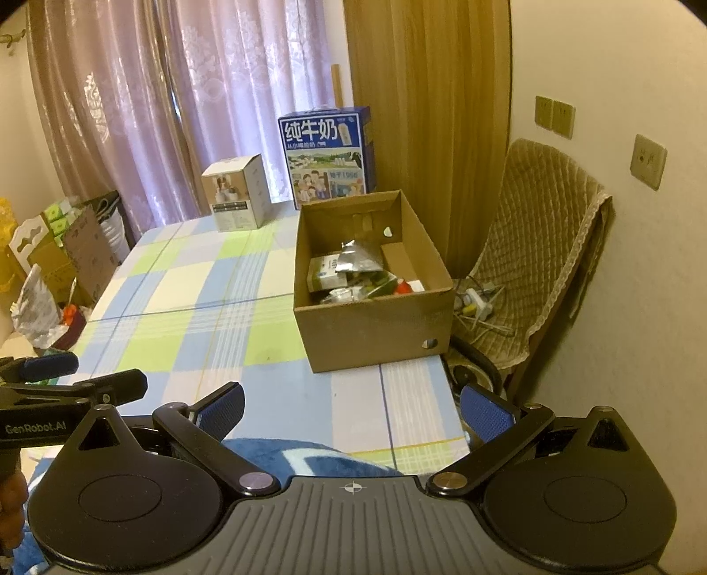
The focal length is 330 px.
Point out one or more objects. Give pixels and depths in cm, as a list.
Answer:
- quilted chair (538, 247): 76.1 cm
- box (374, 304): 41.5 cm

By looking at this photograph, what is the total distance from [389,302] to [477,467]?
35.6cm

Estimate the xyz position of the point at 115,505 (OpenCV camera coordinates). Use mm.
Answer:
(-43, 37, 41)

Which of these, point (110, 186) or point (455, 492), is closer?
point (455, 492)

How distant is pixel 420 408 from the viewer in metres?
0.444

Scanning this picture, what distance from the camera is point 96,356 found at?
0.550m

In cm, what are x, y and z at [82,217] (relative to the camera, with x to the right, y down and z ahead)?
(-122.8, -40.8, 111.3)

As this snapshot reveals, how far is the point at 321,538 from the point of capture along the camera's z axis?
4.3 cm

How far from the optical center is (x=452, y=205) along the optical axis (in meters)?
1.033

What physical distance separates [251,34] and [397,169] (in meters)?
1.072

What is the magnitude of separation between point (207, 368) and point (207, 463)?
508 millimetres

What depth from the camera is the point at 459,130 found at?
86.0 cm

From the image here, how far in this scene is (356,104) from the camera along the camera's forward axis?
78.4 centimetres

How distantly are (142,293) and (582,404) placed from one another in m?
1.198

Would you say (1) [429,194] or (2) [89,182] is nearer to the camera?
(1) [429,194]

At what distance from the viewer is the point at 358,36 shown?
65.2 centimetres

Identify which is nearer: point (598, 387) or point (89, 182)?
point (598, 387)

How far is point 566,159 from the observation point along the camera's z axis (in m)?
0.604
